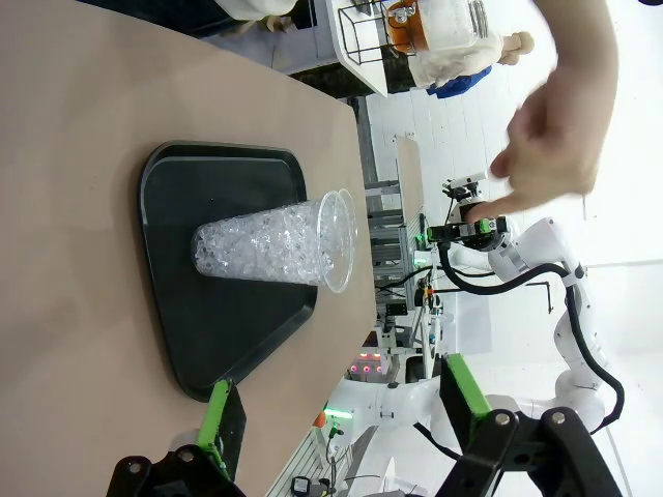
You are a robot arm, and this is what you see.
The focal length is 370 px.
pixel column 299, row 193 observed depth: 23.3 in
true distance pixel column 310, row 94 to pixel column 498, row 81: 151.1 in
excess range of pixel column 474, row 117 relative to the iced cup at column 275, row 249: 136.4 in
